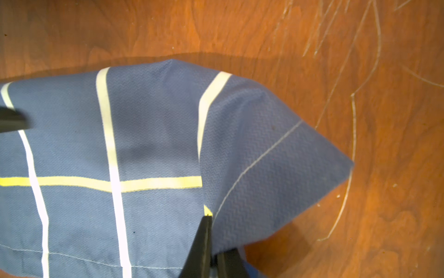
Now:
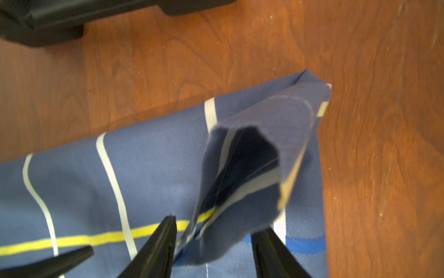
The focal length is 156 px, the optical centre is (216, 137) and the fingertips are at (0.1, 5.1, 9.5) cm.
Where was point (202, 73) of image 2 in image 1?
[111, 38]
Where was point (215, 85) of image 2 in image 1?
[121, 53]
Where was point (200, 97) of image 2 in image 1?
[107, 63]
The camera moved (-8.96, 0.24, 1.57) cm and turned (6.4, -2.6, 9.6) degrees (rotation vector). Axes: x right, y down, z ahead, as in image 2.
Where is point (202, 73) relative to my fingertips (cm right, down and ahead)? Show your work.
Same point in image 1: (111, 38)
Lens distortion: small
With the camera's turn undone = (111, 38) rotated by (-6.4, 2.6, -9.6) degrees = (114, 80)
Disparity in x = 114 - 202 = -88 px
Pixels from centre = 114 - 216 = -102 px
Depth = (focal length * move right - pixels from centre * move ahead) / disparity = (156 * (-8.96) - (-102) * 1.57) / (-88) = (-1397.76 - (-160.14)) / (-88) = -1237.62 / (-88) = 14.1 cm
Right of the camera ~ -1.2 cm
Down from the camera ~ -5.4 cm
Offset = (right, down, depth) - fingertips = (-1.2, -5.4, 14.1) - (0.1, 5.1, 9.5) = (-1.3, -10.5, 4.6) cm
If I closed now, would that point be between the fingertips? no
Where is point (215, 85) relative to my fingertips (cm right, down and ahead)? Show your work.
Same point in image 1: (121, 53)
Lens distortion: small
With the camera's turn undone = (121, 53) rotated by (-6.4, 2.6, -9.6) degrees = (124, 91)
Disparity in x = 124 - 215 = -91 px
Pixels from centre = 124 - 216 = -92 px
Depth = (focal length * move right - pixels from centre * move ahead) / disparity = (156 * (-8.96) - (-92) * 1.57) / (-91) = (-1397.76 - (-144.44)) / (-91) = -1253.32 / (-91) = 13.8 cm
Right of the camera ~ -0.1 cm
Down from the camera ~ -4.3 cm
Offset = (right, down, depth) - fingertips = (-0.1, -4.3, 13.8) - (0.1, 5.1, 9.5) = (-0.2, -9.4, 4.3) cm
If I closed now, would that point be between the fingertips? no
